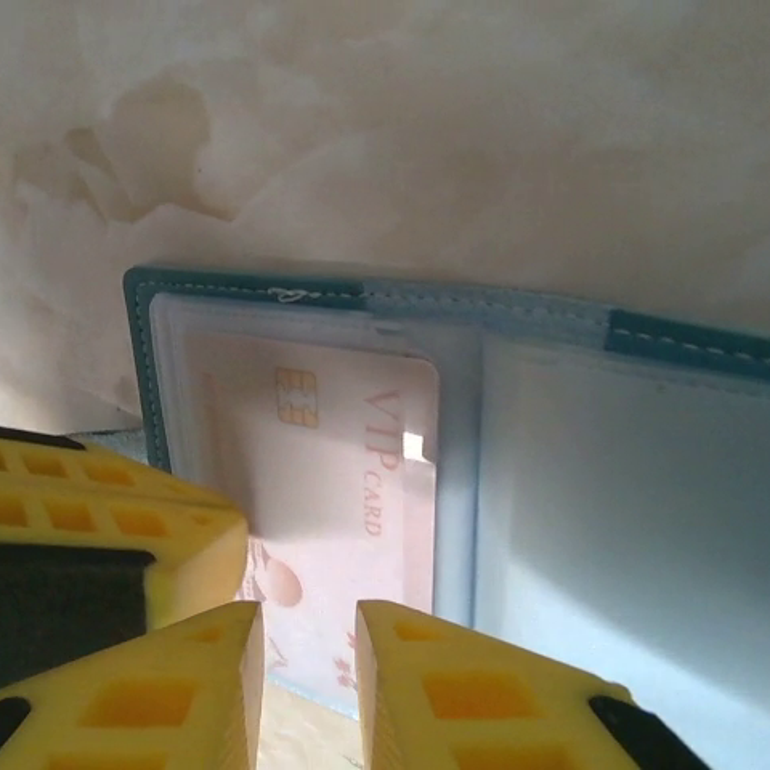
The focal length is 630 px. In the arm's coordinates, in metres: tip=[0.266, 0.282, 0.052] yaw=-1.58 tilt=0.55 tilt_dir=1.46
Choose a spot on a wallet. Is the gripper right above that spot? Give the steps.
Wallet: pixel (579, 480)
Spot straight below the gripper: (399, 521)
Gap right in the image ≈ 0.029 m
Gap up in the image ≈ 0.012 m
Image right, in the arm's axes = (cos(yaw), sin(yaw)) = (cos(-1.58), sin(-1.58)) = (-0.009, -1.000)
Image up, in the arm's axes = (-sin(yaw), cos(yaw)) = (1.000, -0.009)
Move = gap right × image right + gap up × image up = 0.029 × (-0.009, -1.000) + 0.012 × (1.000, -0.009) = (0.012, -0.029) m
Target = tip + move = (0.266, 0.282) + (0.012, -0.029) = (0.278, 0.253) m
Length of the move = √(0.012² + (-0.029)²) = 0.031 m
Lined up (within 0.02 m)? 0.031 ≥ 0.02, so no
